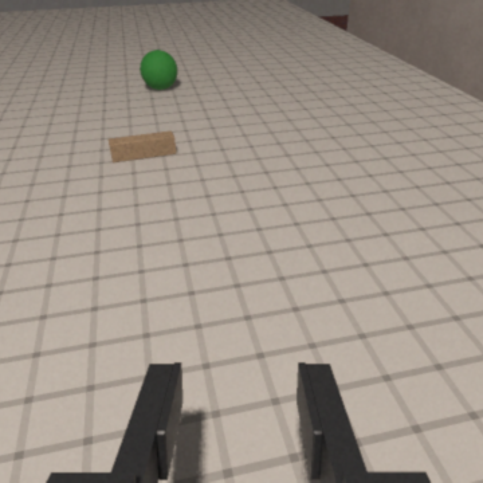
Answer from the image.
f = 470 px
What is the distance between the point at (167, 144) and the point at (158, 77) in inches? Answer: 6
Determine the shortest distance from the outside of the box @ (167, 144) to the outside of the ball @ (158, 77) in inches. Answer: 6
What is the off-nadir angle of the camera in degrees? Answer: 55
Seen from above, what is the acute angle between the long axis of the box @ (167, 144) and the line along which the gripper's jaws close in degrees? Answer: 17
